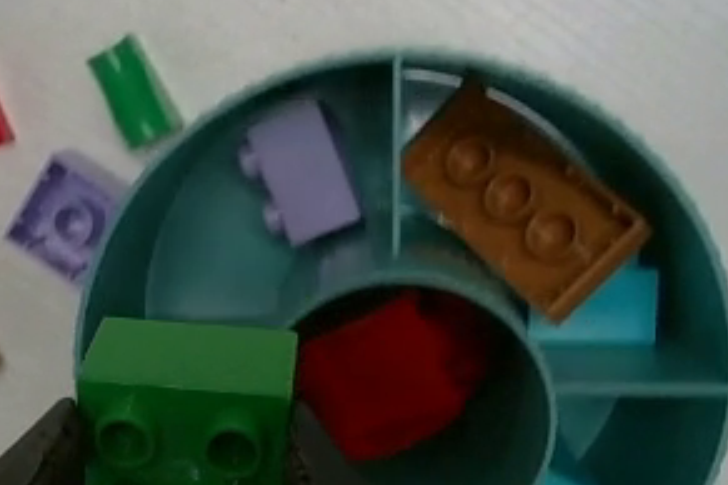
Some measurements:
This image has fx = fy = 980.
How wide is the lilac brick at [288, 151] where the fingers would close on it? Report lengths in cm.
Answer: Approx. 2.0 centimeters.
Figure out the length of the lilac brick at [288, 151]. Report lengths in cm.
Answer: Approx. 3.3 centimeters.
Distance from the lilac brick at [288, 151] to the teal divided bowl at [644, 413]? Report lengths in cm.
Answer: Approx. 11.5 centimeters.
